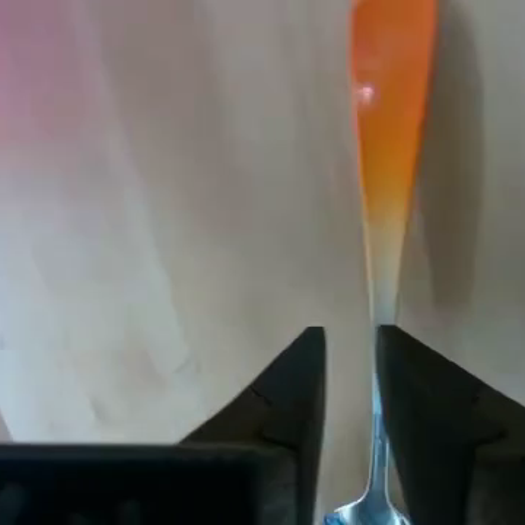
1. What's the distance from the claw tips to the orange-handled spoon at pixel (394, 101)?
About 5.5 cm from the orange-handled spoon at pixel (394, 101).
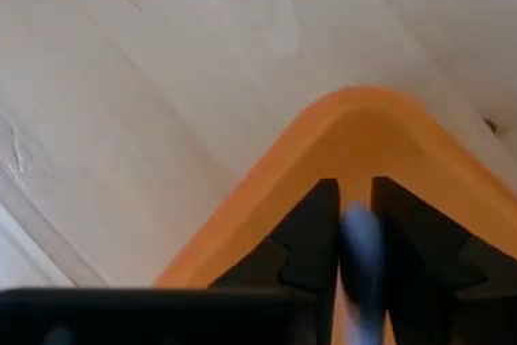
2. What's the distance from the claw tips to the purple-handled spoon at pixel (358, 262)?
About 2.7 cm from the purple-handled spoon at pixel (358, 262).
